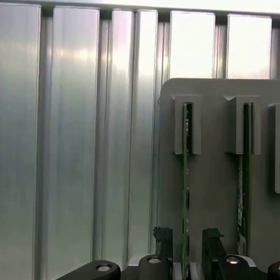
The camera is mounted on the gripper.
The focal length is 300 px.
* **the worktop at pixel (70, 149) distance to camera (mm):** 210
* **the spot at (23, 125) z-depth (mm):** 212
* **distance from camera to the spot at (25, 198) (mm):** 212
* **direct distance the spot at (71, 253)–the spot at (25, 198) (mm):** 49
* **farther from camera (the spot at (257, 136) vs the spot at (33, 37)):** spot at (33, 37)
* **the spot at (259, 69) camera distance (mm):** 198
